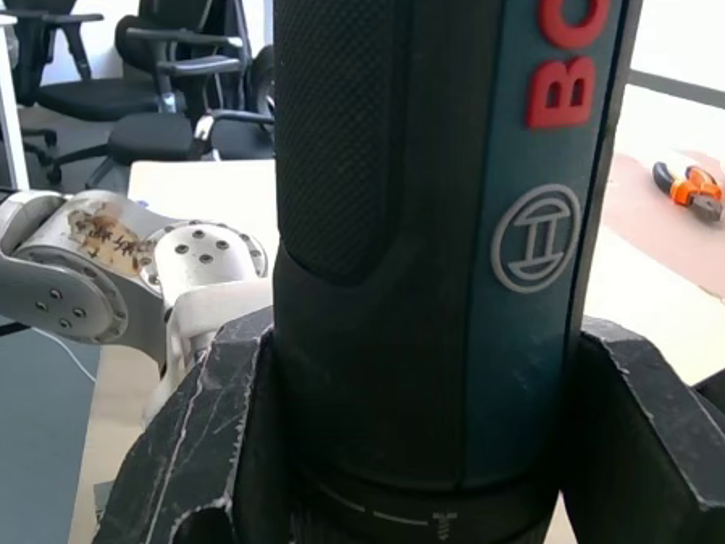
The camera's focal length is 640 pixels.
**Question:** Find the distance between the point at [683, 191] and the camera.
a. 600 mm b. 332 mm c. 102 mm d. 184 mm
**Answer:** a. 600 mm

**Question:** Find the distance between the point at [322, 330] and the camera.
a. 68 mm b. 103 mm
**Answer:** a. 68 mm

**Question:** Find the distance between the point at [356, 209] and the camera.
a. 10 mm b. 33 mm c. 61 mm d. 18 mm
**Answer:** c. 61 mm

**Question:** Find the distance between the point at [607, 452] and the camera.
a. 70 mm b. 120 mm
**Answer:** a. 70 mm

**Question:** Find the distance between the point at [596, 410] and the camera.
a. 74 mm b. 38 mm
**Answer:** a. 74 mm

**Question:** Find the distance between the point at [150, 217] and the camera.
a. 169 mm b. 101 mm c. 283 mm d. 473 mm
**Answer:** c. 283 mm

